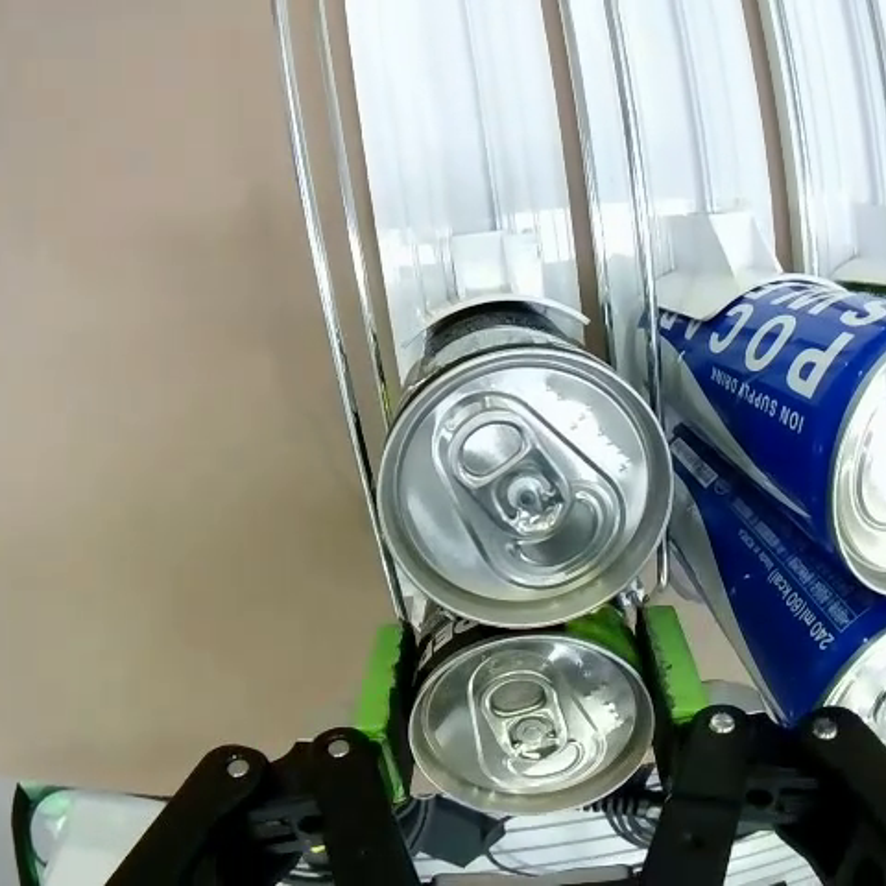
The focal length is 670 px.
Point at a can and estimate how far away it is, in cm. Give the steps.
Position in the image: (526, 478)
Endpoints: (396, 421), (663, 528)
Size in pixels = √((663 - 396)² + (528 - 421)²) = 288 px
Physical size ≈ 5.1 cm
Distance from the camera = focal length · physical size / size in pixels = 670 · 5.1 / 288 = 11.9 cm
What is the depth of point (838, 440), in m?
0.098
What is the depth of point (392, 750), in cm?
10.8
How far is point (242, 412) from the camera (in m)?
0.237
